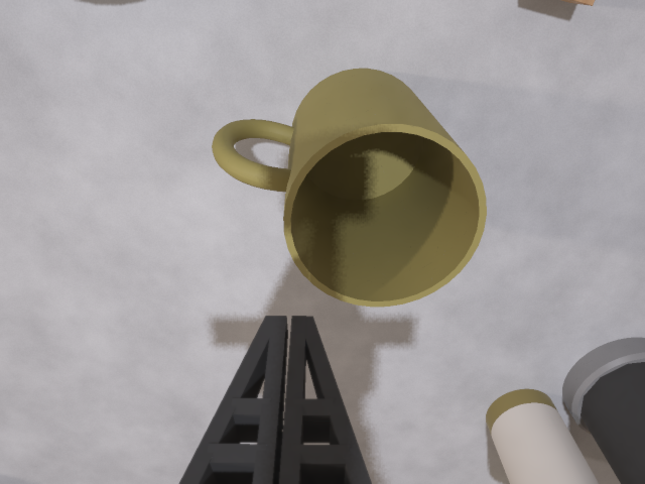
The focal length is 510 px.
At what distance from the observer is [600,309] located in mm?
371

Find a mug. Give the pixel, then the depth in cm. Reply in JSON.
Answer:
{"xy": [367, 190], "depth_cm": 31.7}

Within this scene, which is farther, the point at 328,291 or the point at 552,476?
the point at 552,476

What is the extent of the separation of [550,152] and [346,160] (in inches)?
4.97

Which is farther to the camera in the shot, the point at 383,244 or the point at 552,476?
the point at 552,476

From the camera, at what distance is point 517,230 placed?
1.110ft

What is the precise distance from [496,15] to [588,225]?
152 millimetres

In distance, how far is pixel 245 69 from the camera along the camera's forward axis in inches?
11.20

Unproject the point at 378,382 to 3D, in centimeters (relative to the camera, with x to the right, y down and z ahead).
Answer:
(4.4, 11.0, 40.0)

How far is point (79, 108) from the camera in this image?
0.29 metres

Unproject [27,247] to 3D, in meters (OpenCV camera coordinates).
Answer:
(-0.193, 0.004, 0.334)

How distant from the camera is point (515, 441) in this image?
0.38m

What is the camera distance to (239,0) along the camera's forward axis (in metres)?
0.27

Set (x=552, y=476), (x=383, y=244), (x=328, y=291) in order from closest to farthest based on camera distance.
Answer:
(x=328, y=291) < (x=383, y=244) < (x=552, y=476)

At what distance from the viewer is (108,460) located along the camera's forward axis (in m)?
0.43

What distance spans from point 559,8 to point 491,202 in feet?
0.38

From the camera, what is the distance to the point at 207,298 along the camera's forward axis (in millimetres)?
357

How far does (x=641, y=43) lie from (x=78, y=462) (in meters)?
0.51
